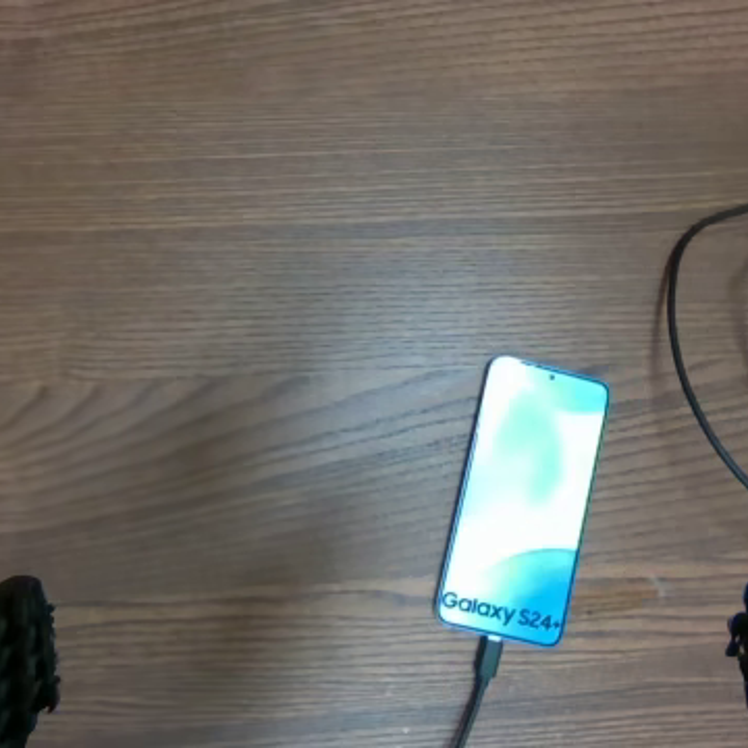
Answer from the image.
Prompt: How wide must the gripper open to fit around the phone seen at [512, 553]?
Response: 0.074 metres

